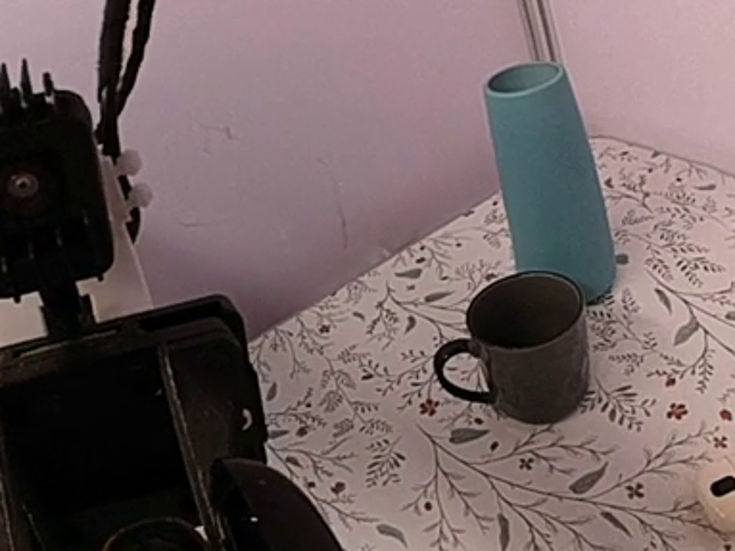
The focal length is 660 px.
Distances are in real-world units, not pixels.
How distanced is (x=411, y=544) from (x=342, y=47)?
540 millimetres

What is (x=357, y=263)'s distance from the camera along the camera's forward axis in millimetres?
838

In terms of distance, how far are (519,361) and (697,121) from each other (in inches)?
17.33

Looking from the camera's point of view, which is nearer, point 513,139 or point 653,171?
point 513,139

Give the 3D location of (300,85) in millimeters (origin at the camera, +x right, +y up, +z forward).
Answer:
(-75, 215, 719)

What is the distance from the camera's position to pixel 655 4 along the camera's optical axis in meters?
0.652

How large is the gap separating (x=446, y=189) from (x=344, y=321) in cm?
26.9

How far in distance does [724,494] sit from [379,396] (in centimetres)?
31.1

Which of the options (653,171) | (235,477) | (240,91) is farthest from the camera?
(653,171)

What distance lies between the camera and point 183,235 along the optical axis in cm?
71.3

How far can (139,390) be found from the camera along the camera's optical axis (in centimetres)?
16.9

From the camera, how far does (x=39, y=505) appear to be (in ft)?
0.528

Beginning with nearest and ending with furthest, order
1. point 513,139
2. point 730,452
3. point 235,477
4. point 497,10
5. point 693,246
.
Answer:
1. point 235,477
2. point 730,452
3. point 513,139
4. point 693,246
5. point 497,10

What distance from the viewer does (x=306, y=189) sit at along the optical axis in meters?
0.767

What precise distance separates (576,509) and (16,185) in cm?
40.9

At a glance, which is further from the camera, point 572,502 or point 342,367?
point 342,367

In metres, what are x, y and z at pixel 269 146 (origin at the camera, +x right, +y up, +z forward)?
(-0.110, 0.146, 0.728)

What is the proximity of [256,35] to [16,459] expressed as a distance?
60.9 centimetres

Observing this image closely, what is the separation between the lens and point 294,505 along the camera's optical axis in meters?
0.106

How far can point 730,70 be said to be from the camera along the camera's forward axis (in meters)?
0.613

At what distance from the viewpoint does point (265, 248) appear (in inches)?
30.27

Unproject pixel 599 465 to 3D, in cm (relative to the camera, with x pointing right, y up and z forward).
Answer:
(17.0, -13.7, 44.4)

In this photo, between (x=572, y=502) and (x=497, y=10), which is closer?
(x=572, y=502)
